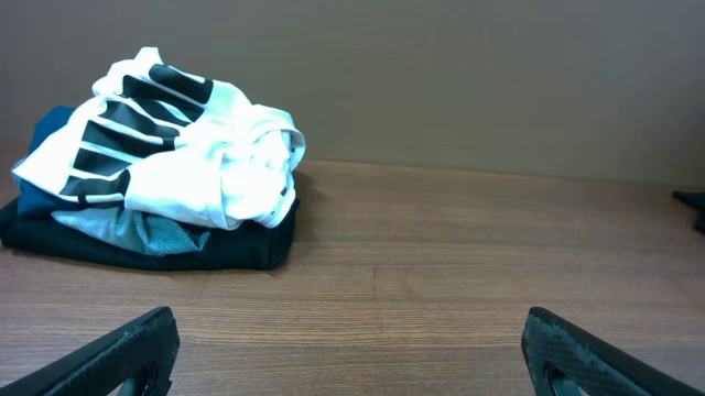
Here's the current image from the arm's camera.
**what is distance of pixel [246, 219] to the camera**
13.5 in

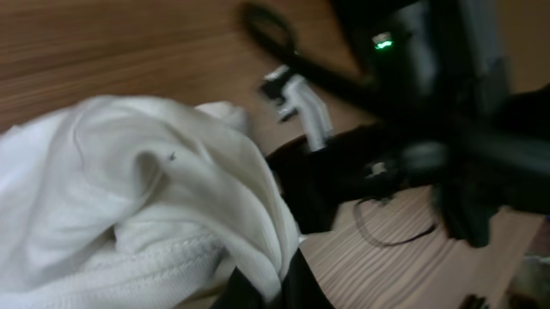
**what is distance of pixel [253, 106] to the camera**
12.4 in

